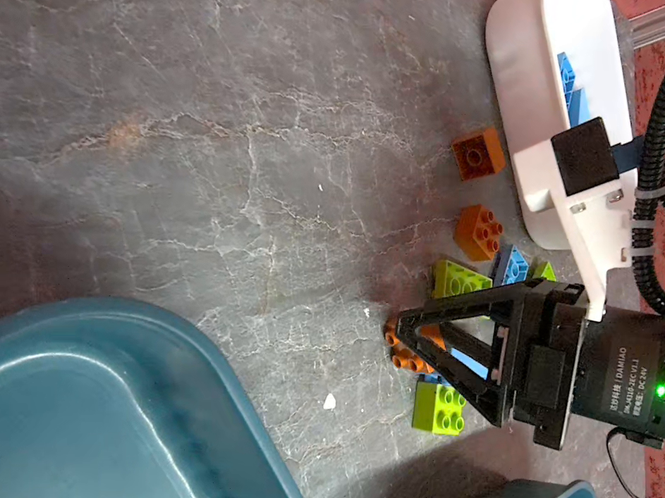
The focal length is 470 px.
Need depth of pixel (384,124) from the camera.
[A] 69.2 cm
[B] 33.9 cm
[B]
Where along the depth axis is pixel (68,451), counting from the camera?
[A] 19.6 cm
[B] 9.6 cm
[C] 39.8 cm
[A]
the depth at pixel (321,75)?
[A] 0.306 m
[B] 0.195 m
[A]
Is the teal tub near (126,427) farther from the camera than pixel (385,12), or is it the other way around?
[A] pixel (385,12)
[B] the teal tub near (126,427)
[A]
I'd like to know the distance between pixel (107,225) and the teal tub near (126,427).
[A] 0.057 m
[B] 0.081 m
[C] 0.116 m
[B]
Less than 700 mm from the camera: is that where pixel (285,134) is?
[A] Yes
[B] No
[A]
